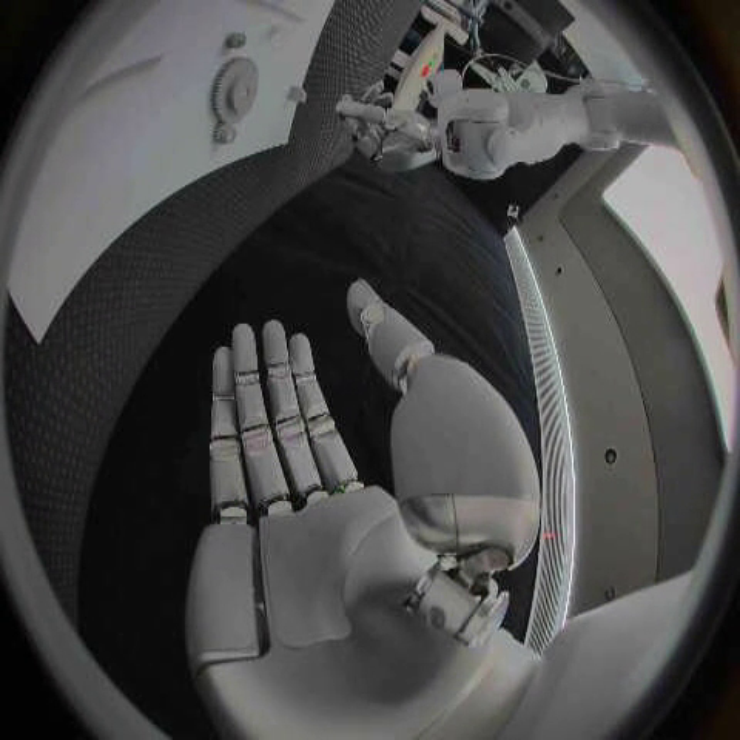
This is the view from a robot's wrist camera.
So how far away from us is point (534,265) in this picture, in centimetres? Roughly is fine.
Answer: approximately 169 centimetres
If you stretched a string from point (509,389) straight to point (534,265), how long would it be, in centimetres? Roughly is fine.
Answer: approximately 152 centimetres
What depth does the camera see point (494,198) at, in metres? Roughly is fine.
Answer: approximately 1.92 metres
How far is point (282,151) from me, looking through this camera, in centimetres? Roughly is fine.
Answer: approximately 26 centimetres
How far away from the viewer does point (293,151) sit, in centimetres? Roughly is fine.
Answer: approximately 29 centimetres
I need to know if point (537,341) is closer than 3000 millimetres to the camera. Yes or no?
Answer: yes
